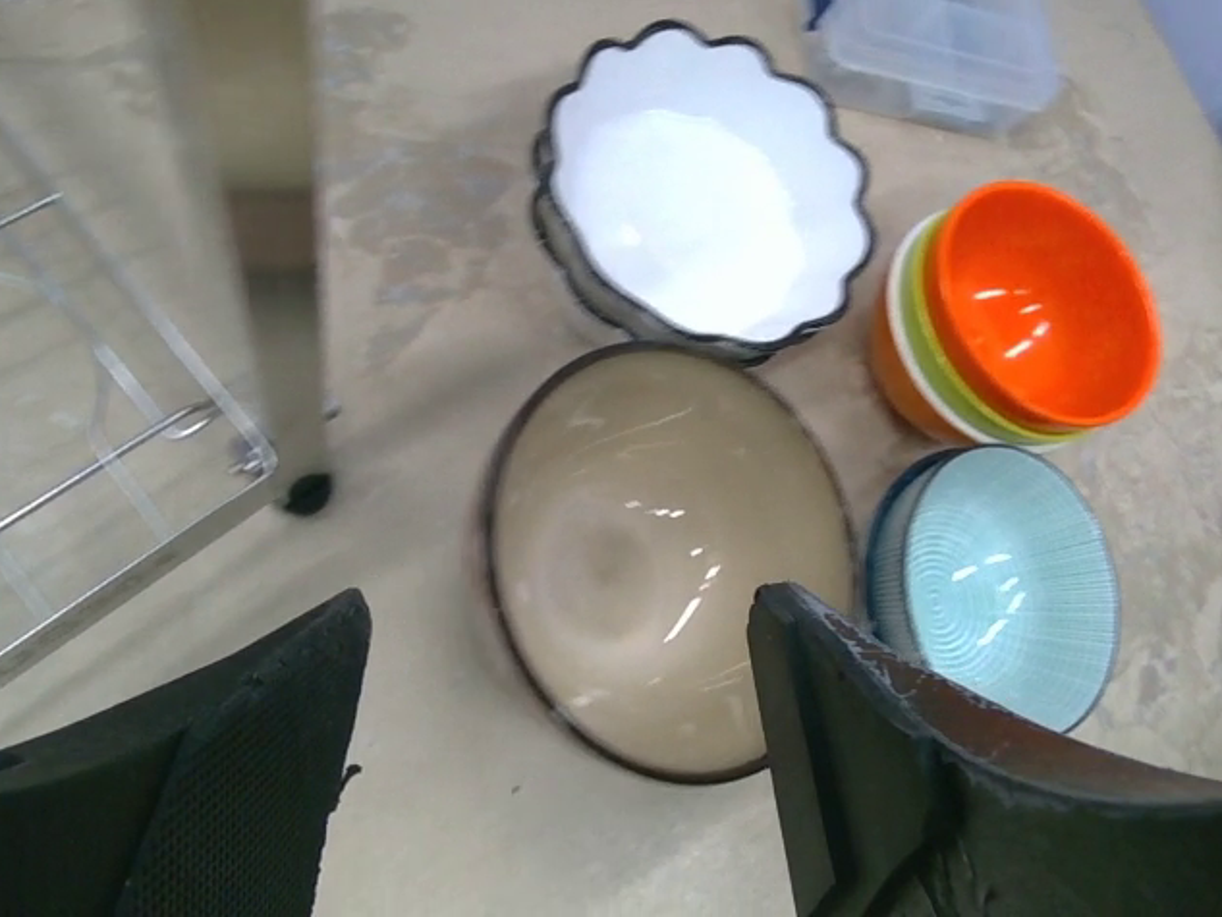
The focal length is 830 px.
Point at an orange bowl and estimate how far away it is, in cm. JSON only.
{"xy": [1039, 290], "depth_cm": 37.4}
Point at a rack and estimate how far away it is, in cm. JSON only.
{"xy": [27, 448], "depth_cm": 28.4}
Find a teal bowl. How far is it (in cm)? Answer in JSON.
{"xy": [993, 597], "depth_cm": 33.4}
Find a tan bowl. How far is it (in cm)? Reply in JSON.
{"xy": [663, 502], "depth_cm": 29.5}
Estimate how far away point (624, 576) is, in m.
0.307
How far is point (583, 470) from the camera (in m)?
0.276
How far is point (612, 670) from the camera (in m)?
0.293
